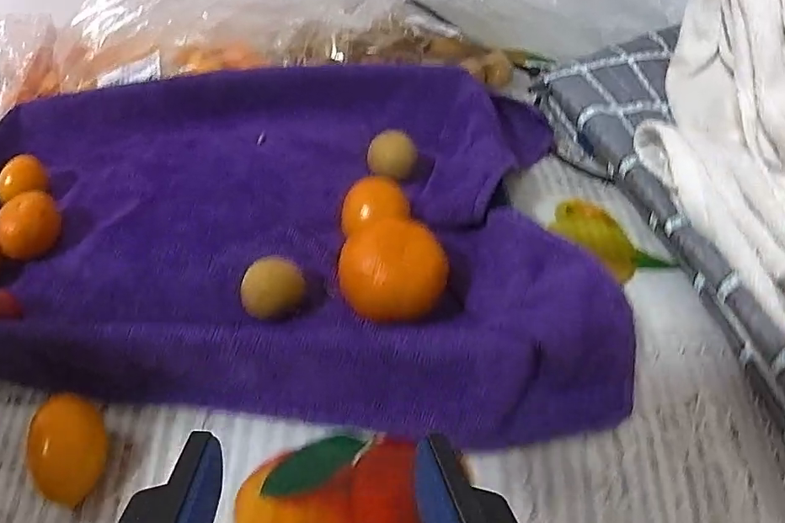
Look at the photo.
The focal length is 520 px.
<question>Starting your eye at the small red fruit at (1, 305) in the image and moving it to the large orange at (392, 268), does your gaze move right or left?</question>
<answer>right</answer>
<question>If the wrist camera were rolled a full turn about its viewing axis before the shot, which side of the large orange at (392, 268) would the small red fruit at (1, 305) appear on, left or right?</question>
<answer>left</answer>
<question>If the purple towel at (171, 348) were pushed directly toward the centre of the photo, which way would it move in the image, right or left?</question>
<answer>right</answer>
